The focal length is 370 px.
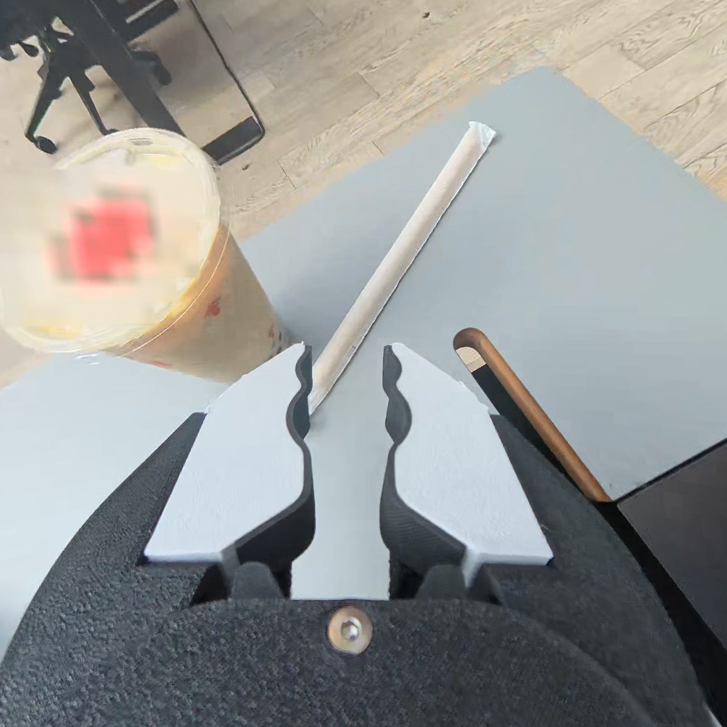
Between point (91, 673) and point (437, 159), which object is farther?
point (437, 159)

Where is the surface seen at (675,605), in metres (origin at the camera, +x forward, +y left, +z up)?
(0.170, -0.143, -0.112)

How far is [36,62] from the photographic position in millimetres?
1854

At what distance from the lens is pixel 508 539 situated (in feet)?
0.213

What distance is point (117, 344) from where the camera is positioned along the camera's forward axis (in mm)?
124

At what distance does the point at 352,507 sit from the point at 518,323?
5.80 inches

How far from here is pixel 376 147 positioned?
49.41 inches

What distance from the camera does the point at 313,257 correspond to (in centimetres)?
26.7

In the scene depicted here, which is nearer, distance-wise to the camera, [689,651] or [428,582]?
[428,582]

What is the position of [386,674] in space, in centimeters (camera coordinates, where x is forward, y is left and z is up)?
(4.4, -0.3, -3.9)

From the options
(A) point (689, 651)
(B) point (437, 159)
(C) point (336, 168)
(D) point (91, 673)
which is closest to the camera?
(D) point (91, 673)

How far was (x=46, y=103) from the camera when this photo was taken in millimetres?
1516

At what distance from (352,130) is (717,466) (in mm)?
1423

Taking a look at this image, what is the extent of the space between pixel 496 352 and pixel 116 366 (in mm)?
269

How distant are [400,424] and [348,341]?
0.138m

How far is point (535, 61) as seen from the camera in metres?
1.244

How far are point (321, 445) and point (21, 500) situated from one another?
0.221 m

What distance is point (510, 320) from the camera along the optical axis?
0.228m

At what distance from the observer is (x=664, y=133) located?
1.070m

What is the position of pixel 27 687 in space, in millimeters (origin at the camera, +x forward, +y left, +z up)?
(43, 43, -41)

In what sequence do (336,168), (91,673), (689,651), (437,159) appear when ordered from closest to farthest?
1. (91,673)
2. (689,651)
3. (437,159)
4. (336,168)

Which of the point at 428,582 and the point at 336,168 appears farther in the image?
the point at 336,168

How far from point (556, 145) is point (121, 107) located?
2.008 metres
